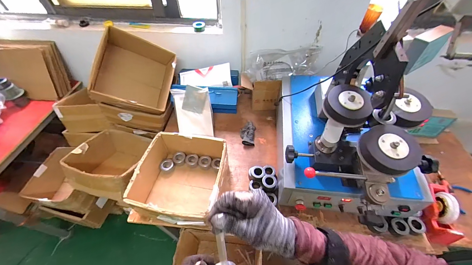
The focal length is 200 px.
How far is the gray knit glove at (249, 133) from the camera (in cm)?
107.4
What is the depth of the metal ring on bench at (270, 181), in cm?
85.5
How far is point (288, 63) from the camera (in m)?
0.987
